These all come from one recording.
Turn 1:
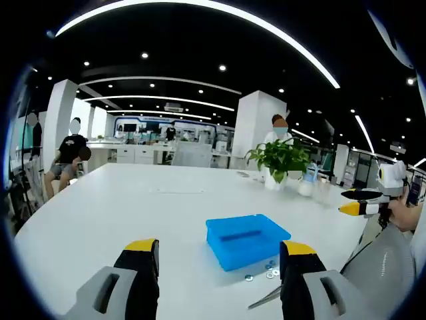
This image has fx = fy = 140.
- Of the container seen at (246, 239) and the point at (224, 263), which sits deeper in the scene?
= container seen at (246, 239)
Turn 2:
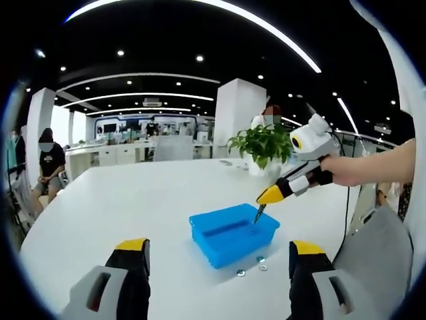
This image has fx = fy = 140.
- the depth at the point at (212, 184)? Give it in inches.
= 25.4
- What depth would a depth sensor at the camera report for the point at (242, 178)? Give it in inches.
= 30.3
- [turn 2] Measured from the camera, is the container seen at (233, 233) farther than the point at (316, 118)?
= Yes.
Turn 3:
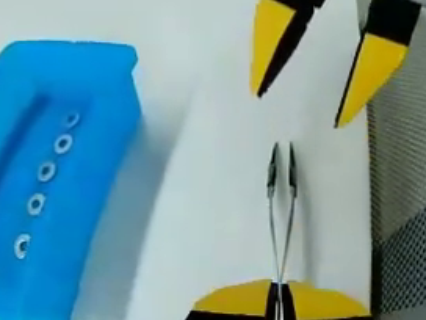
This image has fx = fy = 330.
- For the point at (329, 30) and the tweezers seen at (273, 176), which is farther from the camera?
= point at (329, 30)
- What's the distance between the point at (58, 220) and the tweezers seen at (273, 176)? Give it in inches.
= 4.9
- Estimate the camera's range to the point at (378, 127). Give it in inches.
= 8.7
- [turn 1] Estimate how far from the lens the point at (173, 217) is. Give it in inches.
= 15.3
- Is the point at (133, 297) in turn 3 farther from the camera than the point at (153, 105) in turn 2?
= No.
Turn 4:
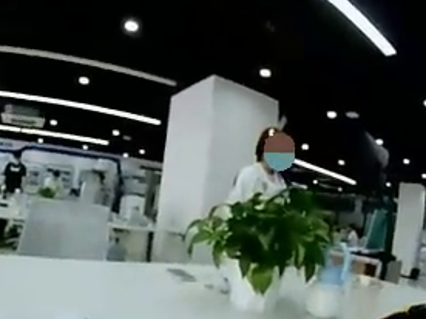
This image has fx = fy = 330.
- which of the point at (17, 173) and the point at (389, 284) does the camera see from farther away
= point at (17, 173)
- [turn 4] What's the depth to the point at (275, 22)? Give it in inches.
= 110.3
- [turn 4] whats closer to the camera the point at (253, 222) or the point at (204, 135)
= point at (253, 222)
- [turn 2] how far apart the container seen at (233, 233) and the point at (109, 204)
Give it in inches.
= 16.7
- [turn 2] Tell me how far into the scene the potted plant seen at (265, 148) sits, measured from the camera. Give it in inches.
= 28.4
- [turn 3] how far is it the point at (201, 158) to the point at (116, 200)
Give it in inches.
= 2.3
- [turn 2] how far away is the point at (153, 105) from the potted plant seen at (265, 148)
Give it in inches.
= 205.2
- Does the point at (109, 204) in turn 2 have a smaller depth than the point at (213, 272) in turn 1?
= No.
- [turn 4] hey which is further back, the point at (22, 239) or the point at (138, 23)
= point at (138, 23)
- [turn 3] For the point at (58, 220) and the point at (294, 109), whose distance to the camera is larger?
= point at (294, 109)
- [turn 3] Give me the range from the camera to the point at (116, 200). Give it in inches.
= 7.8
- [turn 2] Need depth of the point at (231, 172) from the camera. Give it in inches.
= 34.4
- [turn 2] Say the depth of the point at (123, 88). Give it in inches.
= 124.3
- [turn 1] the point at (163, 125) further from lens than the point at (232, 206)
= Yes.
